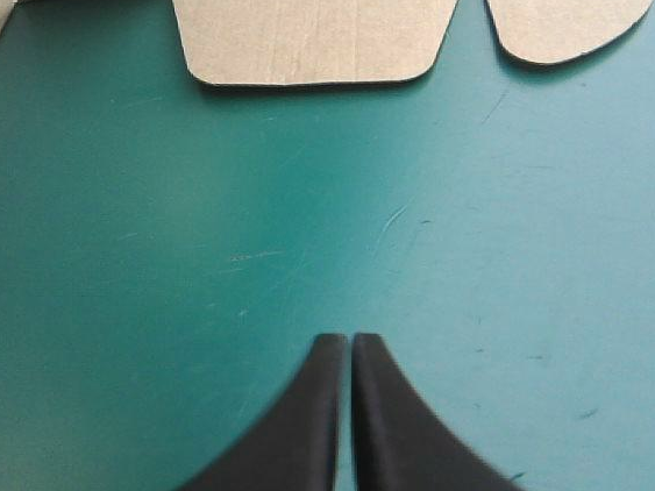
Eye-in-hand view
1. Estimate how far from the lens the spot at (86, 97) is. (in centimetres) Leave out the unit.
29.4
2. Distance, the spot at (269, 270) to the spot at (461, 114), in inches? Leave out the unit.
4.4
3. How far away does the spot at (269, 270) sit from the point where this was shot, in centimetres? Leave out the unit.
23.1
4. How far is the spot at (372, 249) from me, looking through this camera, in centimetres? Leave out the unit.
22.9
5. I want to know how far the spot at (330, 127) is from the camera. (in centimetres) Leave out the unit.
26.4
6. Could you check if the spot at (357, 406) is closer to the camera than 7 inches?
yes
